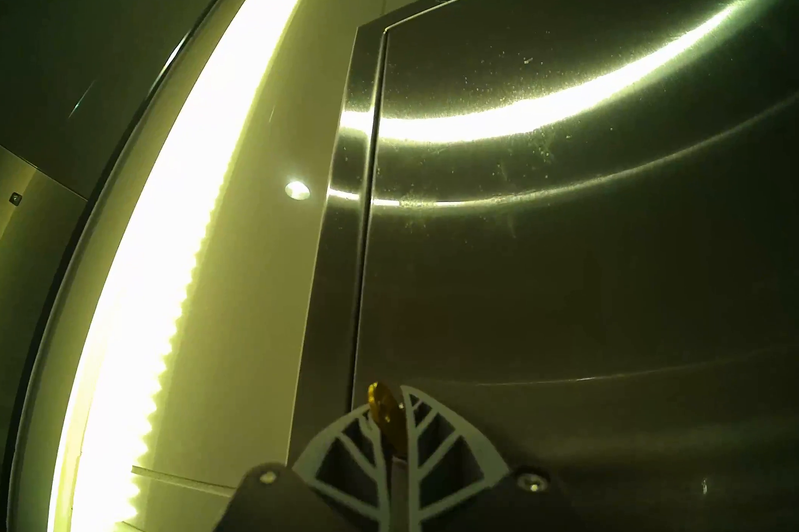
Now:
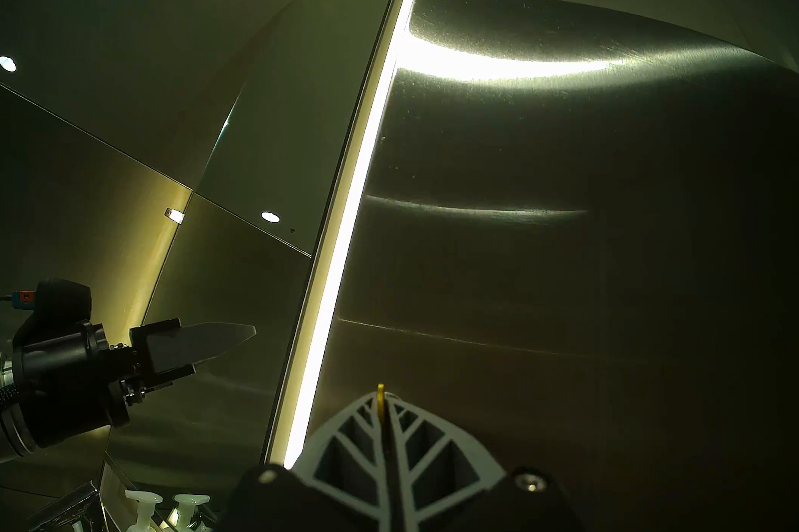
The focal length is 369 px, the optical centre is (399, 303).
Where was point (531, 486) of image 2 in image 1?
on the gripper
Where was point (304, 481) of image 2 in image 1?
on the gripper
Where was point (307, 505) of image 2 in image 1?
on the gripper
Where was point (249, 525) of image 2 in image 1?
on the gripper
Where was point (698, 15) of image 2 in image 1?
out of view
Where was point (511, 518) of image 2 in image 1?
on the gripper
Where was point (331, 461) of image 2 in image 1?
on the gripper
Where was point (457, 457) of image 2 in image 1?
on the gripper
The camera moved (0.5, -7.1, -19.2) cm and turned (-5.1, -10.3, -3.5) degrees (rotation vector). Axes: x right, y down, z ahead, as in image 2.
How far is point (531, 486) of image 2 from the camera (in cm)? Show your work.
Same point in image 1: it moves with the camera, so can't triangulate
Depth ≈ 7.2 cm
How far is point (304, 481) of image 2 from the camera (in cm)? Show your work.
Same point in image 1: it moves with the camera, so can't triangulate
Depth ≈ 7.5 cm
